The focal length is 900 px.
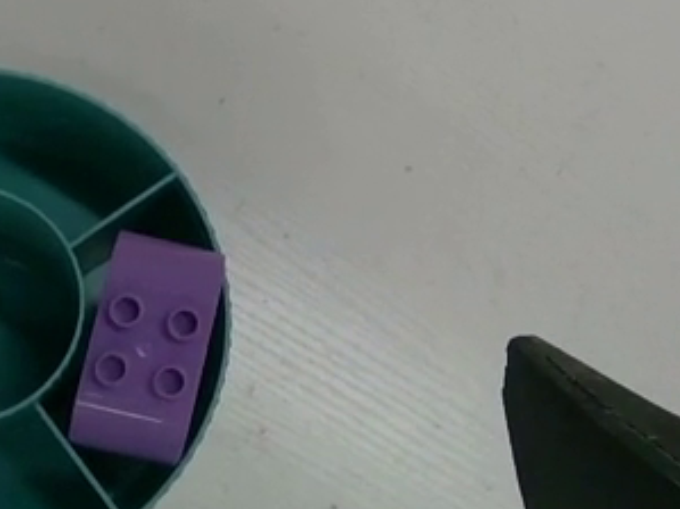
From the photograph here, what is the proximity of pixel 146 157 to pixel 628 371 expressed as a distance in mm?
245

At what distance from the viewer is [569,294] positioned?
1.343 feet

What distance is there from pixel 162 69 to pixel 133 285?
0.513ft

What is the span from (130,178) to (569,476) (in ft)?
0.703

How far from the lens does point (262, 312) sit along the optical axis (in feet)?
1.201

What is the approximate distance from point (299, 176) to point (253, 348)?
7.6 centimetres

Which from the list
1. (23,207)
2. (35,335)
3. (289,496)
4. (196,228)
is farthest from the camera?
(289,496)

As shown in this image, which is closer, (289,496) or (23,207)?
(23,207)

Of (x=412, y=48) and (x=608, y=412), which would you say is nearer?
(x=608, y=412)

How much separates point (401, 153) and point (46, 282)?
166mm

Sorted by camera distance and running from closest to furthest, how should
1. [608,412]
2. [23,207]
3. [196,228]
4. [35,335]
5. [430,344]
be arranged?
1. [608,412]
2. [23,207]
3. [196,228]
4. [35,335]
5. [430,344]

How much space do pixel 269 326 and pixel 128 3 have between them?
14.9cm

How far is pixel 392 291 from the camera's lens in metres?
0.384

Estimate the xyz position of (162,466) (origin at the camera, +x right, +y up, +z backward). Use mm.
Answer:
(-51, -61, -257)

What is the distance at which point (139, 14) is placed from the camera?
37.6 centimetres

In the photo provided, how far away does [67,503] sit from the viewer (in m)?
0.284

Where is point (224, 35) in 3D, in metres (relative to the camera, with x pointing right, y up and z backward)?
(-0.050, 0.095, -0.385)

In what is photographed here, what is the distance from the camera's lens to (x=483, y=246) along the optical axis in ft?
1.317

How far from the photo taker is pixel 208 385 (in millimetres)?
264

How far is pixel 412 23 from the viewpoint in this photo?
41.4 centimetres

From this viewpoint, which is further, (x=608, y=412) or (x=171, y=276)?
(x=171, y=276)

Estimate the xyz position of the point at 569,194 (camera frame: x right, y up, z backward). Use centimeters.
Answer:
(10.4, 2.8, -42.0)

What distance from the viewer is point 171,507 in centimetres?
34.0
